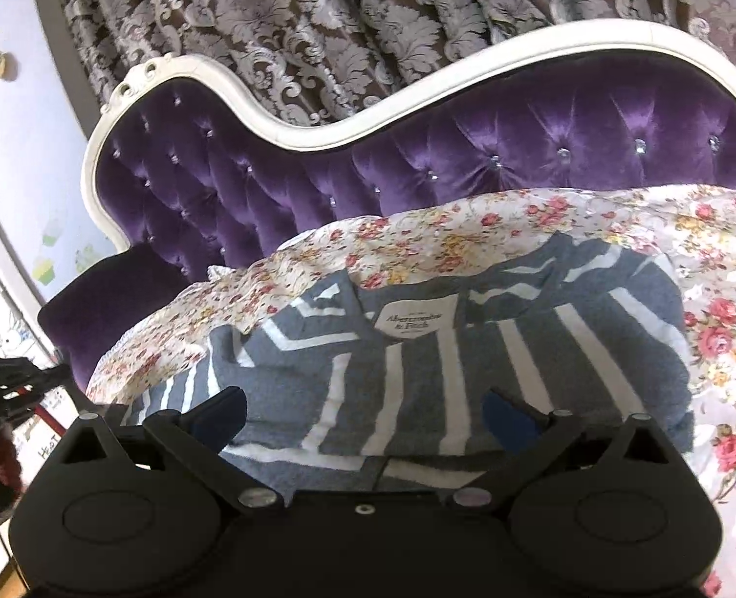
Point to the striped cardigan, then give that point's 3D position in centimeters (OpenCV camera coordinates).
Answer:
(436, 357), at (4.2, 3.6, 22.0)

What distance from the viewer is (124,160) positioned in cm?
63.9

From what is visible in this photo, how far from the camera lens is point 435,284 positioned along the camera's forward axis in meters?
0.31

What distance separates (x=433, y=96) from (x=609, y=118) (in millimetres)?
226

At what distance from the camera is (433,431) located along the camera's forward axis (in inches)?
6.87

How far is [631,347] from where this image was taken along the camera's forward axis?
163 millimetres

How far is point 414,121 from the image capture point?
0.44 metres

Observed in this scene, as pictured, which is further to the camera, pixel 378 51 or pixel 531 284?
pixel 378 51

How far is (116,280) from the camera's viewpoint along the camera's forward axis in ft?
2.13

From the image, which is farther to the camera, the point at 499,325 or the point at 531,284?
the point at 531,284

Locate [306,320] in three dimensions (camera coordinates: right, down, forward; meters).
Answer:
(-0.057, 0.020, 0.335)

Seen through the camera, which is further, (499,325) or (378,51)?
(378,51)

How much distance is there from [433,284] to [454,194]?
187mm

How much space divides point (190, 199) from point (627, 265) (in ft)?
2.44

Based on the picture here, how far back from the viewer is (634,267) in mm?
211

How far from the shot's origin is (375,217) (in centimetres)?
53.3

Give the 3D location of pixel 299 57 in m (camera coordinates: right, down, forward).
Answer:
(-0.117, -0.414, 0.522)

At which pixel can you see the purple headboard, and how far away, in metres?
(509, 147), 0.377 metres

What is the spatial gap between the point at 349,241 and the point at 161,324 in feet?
1.26
